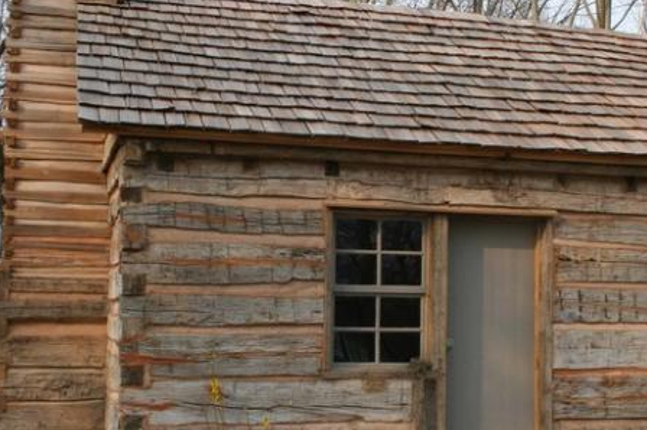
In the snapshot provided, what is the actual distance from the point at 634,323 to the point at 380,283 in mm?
2257

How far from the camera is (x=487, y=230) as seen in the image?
947 centimetres

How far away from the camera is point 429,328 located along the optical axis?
30.0 feet

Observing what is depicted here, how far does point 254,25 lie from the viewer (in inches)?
429

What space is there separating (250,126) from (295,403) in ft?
7.12

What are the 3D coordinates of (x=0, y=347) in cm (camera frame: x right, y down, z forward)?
(-290, 119, 1035)

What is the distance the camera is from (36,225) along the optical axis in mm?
10682

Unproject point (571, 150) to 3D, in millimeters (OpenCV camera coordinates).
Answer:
(2048, -533, 9270)

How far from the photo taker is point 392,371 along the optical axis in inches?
355

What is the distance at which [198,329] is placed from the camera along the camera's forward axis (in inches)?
343

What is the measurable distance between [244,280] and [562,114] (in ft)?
10.8

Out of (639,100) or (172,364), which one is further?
(639,100)

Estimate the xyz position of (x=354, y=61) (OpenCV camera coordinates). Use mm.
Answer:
(287, -1414, 10425)

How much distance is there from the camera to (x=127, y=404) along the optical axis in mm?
8458

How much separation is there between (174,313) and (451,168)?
2548mm

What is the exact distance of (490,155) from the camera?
30.3 ft

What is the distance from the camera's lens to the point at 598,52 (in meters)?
11.7

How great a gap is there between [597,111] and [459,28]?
212 centimetres

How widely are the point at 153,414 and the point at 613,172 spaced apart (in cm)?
430

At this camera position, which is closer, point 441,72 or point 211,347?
point 211,347
